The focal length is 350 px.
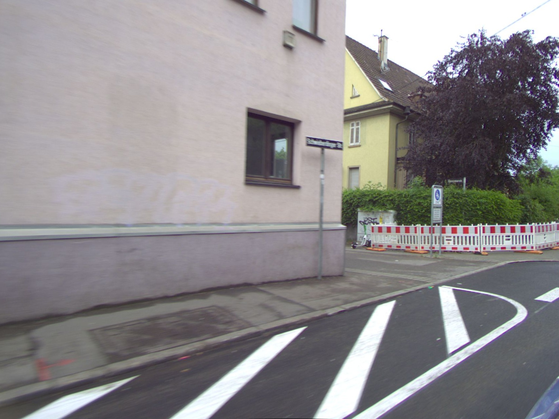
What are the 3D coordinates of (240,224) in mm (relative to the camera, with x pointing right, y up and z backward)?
(-712, -262, -6395)

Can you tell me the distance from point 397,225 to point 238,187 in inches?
377

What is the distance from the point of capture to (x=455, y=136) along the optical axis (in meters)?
20.3

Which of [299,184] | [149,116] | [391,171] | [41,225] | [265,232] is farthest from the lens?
[391,171]

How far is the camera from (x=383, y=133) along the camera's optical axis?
72.2 feet

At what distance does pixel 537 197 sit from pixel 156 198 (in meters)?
22.3

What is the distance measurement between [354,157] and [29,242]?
21.5m

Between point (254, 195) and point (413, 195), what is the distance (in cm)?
1129

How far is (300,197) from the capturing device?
24.2 ft

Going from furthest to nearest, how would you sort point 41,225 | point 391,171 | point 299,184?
point 391,171
point 299,184
point 41,225

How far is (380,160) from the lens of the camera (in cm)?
2216

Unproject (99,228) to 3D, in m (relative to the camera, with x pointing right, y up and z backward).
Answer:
(-2.48, -0.25, -4.87)

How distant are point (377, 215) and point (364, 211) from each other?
0.78 meters

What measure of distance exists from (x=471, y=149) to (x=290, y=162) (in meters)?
12.1

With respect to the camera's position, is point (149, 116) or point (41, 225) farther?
point (149, 116)

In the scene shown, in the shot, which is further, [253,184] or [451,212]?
[451,212]

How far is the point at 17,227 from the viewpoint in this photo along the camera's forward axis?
430 centimetres

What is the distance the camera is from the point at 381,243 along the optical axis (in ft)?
47.8

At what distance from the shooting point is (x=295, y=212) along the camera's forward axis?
7.27m

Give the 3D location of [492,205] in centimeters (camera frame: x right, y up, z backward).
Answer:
(938, 18, -1497)

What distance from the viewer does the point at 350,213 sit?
18171mm

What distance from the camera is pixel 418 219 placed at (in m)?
15.7

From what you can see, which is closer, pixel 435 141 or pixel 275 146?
pixel 275 146
